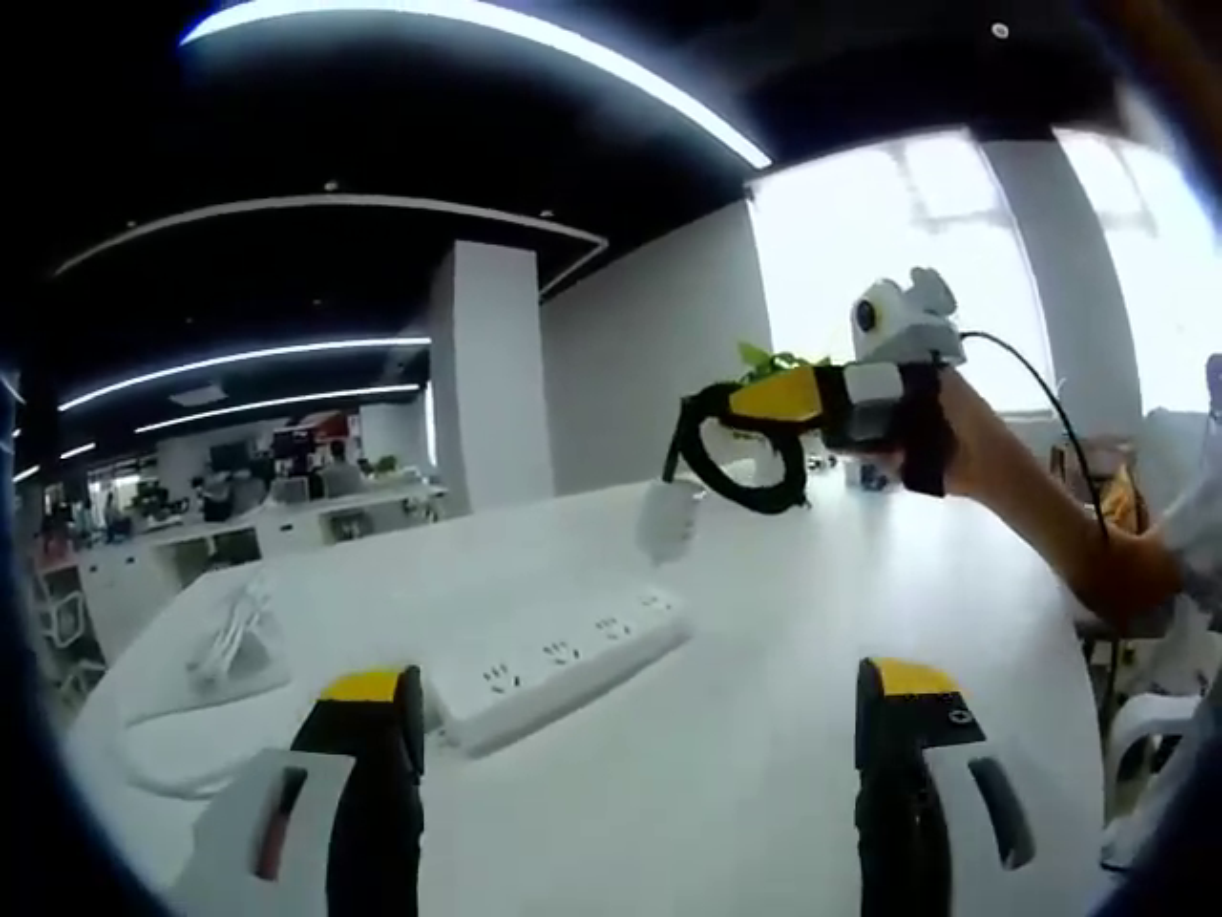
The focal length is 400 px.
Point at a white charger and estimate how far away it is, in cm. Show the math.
Position in the image: (665, 520)
Edges: (638, 516), (694, 528)
Span in pixels = sqrt((694 - 638)^2 + (528 - 516)^2) = 57 px
True span ≈ 3.7 cm
Distance = focal length * true span / span in pixels = 400 * 3.7 / 57 = 26.0 cm
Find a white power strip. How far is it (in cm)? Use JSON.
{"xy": [554, 661], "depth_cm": 23.3}
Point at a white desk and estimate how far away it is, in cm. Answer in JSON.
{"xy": [764, 765], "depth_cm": 15.5}
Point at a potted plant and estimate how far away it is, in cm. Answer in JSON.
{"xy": [764, 360], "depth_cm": 97.3}
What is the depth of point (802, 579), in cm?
38.5
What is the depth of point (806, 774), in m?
0.14
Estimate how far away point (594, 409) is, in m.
3.59
